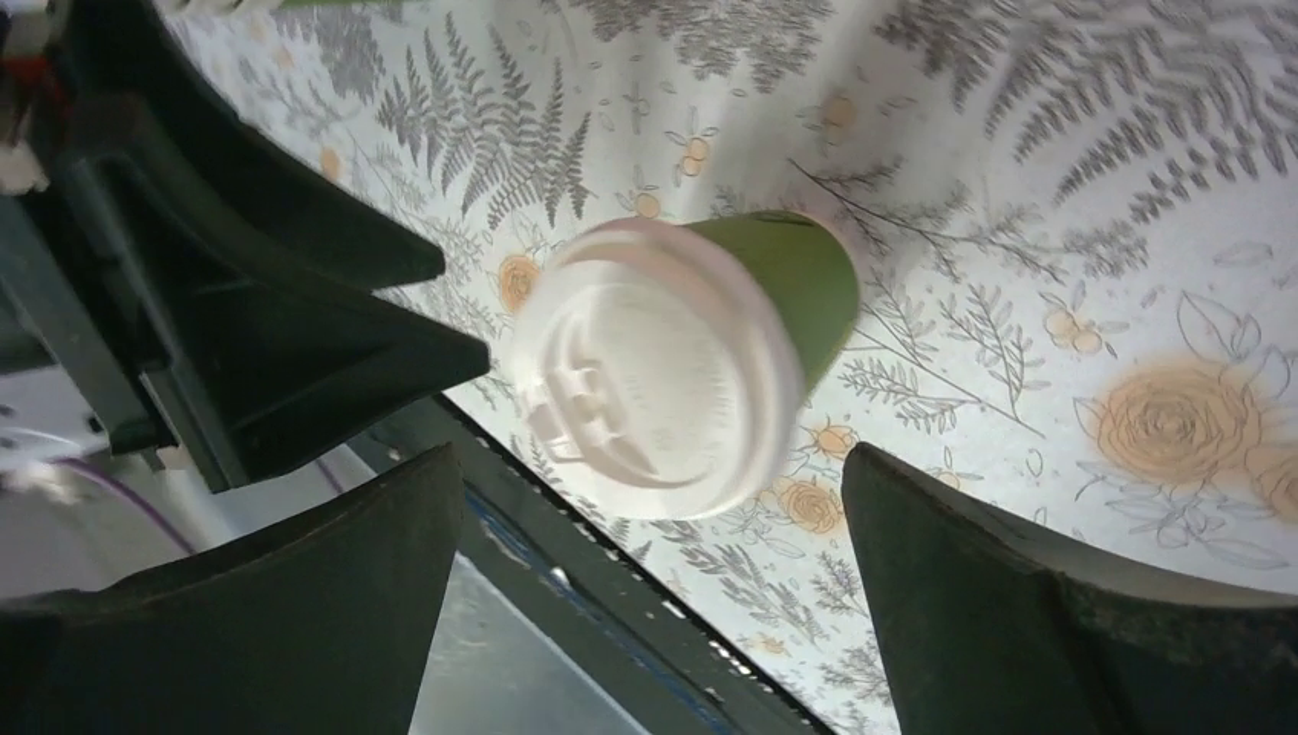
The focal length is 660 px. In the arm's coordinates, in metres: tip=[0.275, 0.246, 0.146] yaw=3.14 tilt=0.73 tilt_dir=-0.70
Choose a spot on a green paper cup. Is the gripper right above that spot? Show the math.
Green paper cup: at (683, 325)
Going straight down, the gripper lands at: (712, 410)
Offset right in the image ~ -0.009 m
Offset up in the image ~ 0.021 m
Image right, in the arm's axes = (cos(yaw), sin(yaw)) = (cos(3.14), sin(3.14)) = (-1.000, 0.002)
Image up, in the arm's axes = (-sin(yaw), cos(yaw)) = (-0.002, -1.000)
Move = offset right * image right + offset up * image up = -0.009 * (-1.000, 0.002) + 0.021 * (-0.002, -1.000) = (0.009, -0.021) m
New position = tip + move = (0.275, 0.246) + (0.009, -0.021) = (0.284, 0.225) m
Length of the move = sqrt(0.009**2 + (-0.021)**2) = 0.023 m
Lined up (within 0.02 m)? 0.023 >= 0.02, so no
